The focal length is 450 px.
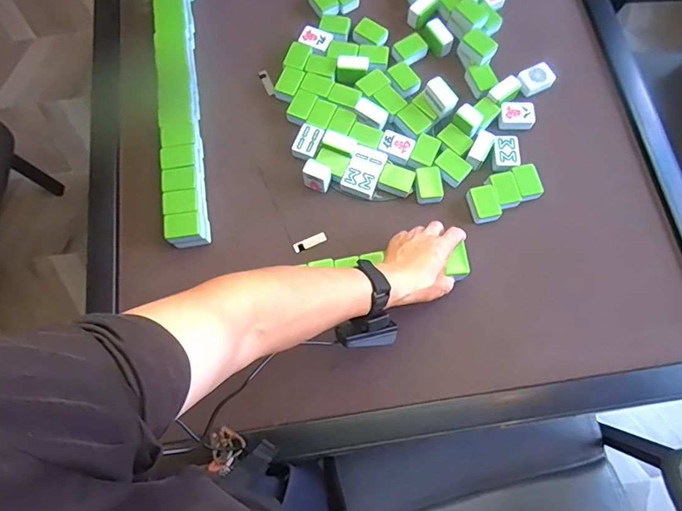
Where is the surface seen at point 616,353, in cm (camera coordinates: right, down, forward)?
(39.5, 14.0, 64.9)

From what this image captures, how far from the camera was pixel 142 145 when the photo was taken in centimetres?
70.5

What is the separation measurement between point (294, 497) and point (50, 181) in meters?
1.274

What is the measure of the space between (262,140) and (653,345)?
0.664m

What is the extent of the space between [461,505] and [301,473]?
0.396m

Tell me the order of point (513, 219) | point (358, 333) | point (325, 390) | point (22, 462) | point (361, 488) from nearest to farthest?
point (22, 462)
point (358, 333)
point (325, 390)
point (513, 219)
point (361, 488)

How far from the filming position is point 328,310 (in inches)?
18.00

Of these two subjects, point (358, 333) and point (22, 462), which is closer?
point (22, 462)

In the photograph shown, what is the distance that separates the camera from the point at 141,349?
256 millimetres

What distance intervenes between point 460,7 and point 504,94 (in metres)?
0.170

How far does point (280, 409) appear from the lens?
62.9 centimetres

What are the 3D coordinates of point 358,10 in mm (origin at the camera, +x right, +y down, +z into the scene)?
(32, -443, 801)

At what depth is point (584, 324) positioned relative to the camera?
669 mm

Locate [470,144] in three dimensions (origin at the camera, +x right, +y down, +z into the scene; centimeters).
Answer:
(20.2, -17.4, 69.9)

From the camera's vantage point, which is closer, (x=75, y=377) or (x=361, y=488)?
(x=75, y=377)

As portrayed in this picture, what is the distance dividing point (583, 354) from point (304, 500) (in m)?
0.439

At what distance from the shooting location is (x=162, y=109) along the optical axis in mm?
689

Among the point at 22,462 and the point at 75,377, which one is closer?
the point at 22,462

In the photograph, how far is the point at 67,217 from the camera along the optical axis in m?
1.459

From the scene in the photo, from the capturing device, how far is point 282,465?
0.589 m

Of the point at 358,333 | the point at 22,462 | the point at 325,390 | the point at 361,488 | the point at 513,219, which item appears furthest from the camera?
the point at 361,488

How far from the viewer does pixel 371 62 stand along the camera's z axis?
74.3 centimetres

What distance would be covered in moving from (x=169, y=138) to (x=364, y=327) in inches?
16.36
